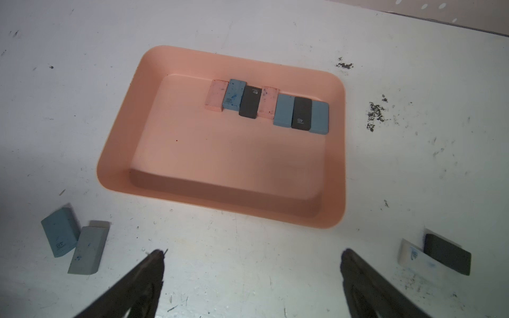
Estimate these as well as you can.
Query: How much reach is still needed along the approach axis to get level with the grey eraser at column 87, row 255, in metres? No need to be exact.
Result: 0.06
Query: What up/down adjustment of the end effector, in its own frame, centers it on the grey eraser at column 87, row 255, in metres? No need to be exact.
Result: 0.09 down
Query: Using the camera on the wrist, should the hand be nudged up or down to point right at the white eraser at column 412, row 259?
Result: down
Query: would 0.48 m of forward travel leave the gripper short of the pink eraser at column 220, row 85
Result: Nope.
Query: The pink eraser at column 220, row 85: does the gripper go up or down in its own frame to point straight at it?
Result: up
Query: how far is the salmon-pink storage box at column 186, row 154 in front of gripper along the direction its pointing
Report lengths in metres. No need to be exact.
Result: 0.15
